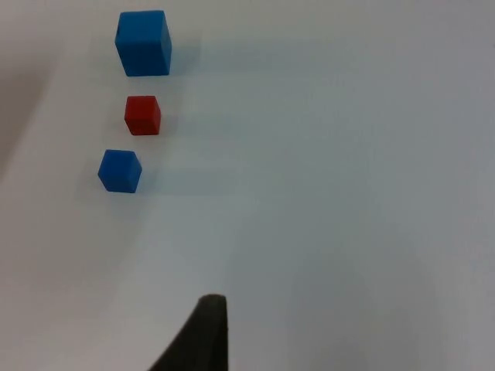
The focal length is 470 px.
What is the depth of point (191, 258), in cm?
42.3
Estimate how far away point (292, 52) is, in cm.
54.6
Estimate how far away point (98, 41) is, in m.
0.579
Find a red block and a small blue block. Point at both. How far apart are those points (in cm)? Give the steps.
Red block: pixel (143, 115), depth ≈ 47.8 cm
Small blue block: pixel (119, 173), depth ≈ 44.0 cm
Gap in the image plane ≈ 6.2 cm
Depth gap = 47.8 - 44.0 = 3.8 cm
Distance = sqrt(gap in the image plane^2 + depth gap^2) = sqrt(6.2^2 + 3.8^2) = 7.3 cm
